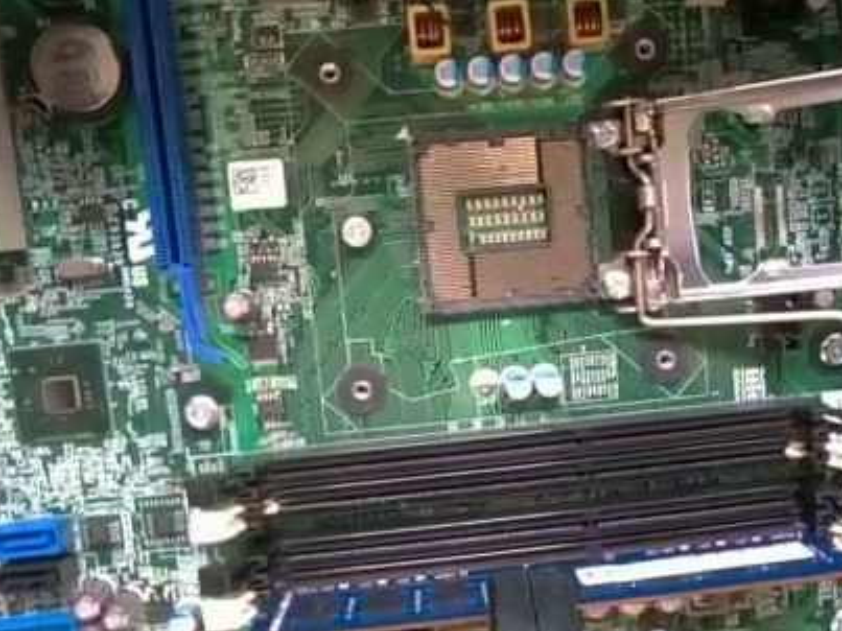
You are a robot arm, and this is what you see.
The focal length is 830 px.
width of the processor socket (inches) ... 1.6
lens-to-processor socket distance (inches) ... 7.8
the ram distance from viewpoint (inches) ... 7.3
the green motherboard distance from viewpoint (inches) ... 7.9
